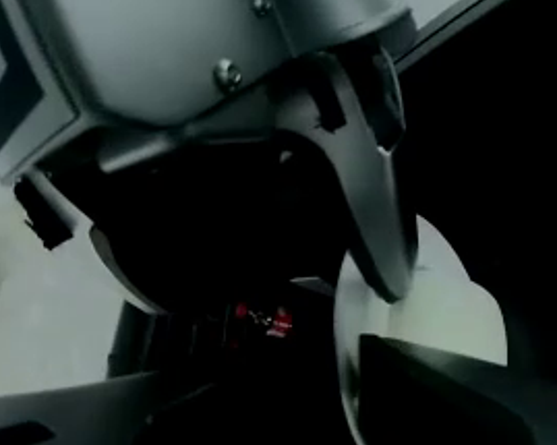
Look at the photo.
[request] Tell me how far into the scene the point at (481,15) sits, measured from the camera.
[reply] 0.129 m
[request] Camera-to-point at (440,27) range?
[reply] 0.152 m
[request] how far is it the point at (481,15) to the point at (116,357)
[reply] 0.737 m
